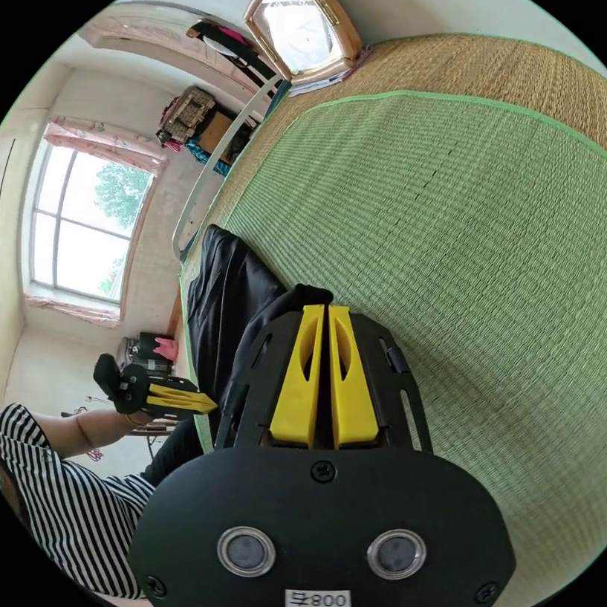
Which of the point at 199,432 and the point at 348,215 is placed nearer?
the point at 348,215

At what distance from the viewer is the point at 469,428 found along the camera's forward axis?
9.1cm

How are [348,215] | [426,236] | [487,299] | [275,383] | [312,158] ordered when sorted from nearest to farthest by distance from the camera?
[275,383]
[487,299]
[426,236]
[348,215]
[312,158]

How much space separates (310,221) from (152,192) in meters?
2.864

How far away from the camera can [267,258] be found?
317mm

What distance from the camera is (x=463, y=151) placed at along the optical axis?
0.117 meters

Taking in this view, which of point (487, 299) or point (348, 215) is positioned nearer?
point (487, 299)

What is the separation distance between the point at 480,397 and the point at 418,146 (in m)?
0.225

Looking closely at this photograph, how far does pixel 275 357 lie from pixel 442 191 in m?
0.177

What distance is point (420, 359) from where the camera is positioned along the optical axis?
129 millimetres

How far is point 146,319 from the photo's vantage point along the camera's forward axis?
3001 millimetres

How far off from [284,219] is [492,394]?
32.1cm

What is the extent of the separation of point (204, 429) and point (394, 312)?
0.426m

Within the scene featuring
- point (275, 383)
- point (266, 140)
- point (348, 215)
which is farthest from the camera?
point (266, 140)

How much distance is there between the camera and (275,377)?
0.076m

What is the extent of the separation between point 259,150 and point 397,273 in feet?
1.908

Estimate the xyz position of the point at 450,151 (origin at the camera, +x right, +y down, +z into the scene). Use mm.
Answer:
(128, -139, 127)

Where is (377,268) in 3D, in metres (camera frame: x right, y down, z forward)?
(0.064, -0.031, 0.170)

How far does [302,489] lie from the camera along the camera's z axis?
0.038 meters

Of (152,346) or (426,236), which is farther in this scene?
(152,346)

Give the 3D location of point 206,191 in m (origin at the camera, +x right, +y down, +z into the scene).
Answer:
(-1.261, -1.446, 2.315)

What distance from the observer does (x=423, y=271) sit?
139 mm

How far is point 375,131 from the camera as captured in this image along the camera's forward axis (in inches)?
7.80
